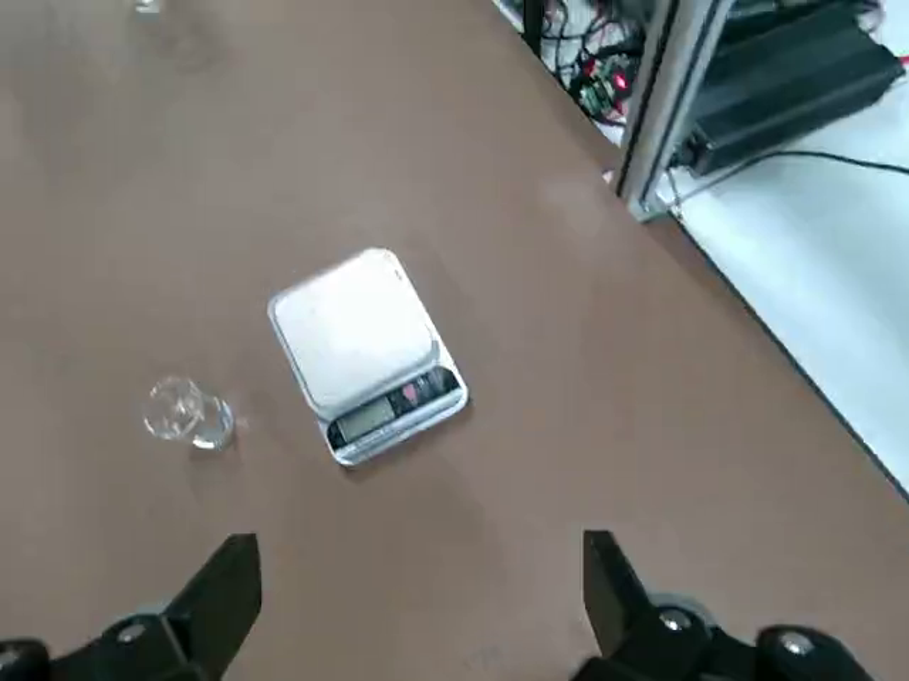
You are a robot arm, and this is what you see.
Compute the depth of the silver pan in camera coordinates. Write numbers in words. fifty-five centimetres
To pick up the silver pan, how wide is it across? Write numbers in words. fifteen centimetres
